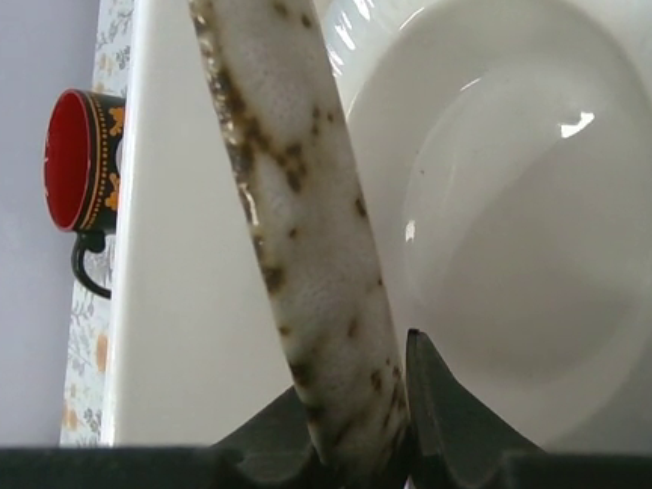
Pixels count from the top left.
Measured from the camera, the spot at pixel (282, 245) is 71 millimetres away.
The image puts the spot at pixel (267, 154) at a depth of 69 millimetres.
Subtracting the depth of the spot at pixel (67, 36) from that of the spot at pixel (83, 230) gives -304 millimetres.
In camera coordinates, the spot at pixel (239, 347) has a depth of 242 millimetres.
